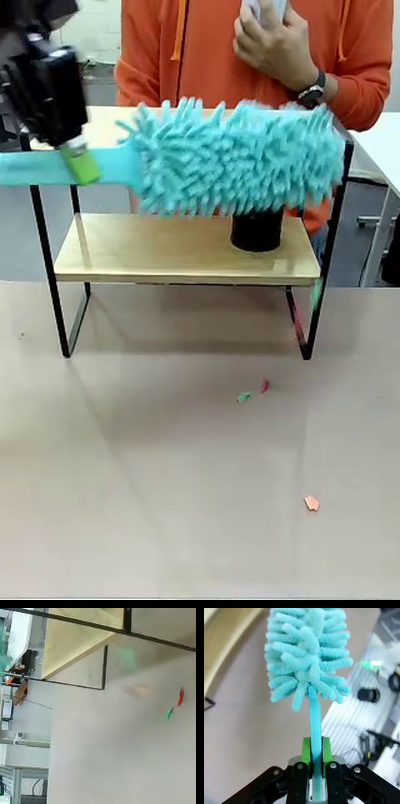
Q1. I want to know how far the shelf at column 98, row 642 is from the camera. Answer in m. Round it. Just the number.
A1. 0.56

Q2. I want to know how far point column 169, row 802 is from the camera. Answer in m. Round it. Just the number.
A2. 0.61

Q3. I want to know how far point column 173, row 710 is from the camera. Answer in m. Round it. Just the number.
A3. 0.63

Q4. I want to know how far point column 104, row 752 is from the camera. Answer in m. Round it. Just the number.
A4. 0.86

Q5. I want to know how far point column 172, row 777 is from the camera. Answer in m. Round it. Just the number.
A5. 0.61

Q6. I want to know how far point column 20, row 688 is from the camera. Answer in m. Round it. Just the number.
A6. 4.91

